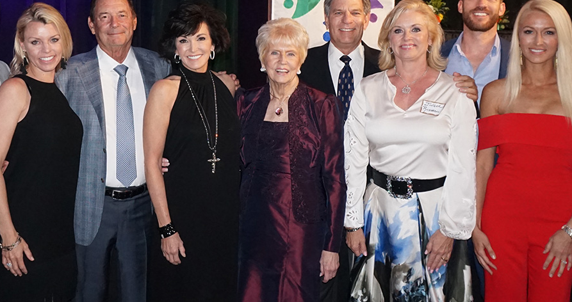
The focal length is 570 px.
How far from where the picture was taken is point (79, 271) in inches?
102

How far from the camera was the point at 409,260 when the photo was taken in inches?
99.6

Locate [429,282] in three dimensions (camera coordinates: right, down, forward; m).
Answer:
(0.63, 0.58, 2.53)

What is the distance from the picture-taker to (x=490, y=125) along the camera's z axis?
102 inches

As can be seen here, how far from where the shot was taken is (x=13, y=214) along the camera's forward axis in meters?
2.30

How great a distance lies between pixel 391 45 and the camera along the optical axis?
2616 mm

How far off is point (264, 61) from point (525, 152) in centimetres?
121

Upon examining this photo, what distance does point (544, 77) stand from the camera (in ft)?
8.51

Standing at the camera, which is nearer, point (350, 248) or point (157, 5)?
point (350, 248)

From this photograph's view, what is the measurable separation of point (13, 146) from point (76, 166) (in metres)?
0.28

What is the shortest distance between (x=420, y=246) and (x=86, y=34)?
419 centimetres

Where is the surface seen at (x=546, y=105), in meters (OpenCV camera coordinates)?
(1.13, -0.20, 2.54)

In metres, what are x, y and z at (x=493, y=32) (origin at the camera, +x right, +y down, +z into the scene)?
(1.22, -0.70, 3.41)

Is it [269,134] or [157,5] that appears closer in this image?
[269,134]

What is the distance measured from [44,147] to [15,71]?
1.26ft

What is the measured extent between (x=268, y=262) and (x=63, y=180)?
37.9 inches

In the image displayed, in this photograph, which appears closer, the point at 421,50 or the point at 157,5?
the point at 421,50

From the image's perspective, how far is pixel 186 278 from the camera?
99.8 inches

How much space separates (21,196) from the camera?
7.54 feet

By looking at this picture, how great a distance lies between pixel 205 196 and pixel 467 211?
1.13m

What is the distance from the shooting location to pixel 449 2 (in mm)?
11221
